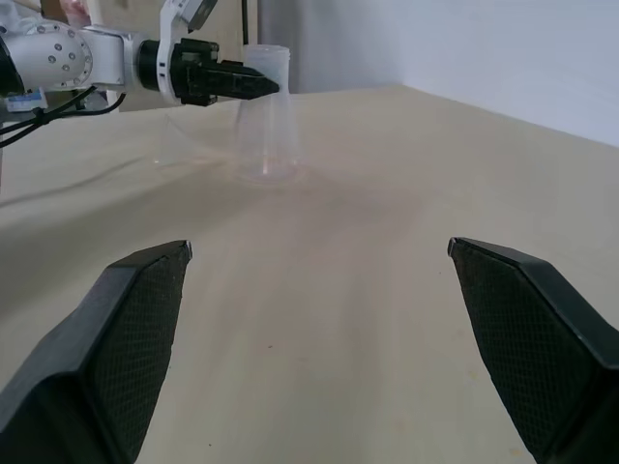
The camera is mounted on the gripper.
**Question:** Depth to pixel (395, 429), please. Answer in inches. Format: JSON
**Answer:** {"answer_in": 6.9}

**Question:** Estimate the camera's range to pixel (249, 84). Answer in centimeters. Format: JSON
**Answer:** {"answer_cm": 35.7}

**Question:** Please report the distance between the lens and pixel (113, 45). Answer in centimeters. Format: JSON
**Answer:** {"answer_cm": 34.5}

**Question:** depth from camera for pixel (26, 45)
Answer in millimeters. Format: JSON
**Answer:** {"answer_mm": 306}

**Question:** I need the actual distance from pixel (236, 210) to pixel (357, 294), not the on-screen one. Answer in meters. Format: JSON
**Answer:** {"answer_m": 0.160}

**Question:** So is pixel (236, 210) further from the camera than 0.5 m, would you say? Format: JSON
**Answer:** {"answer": false}

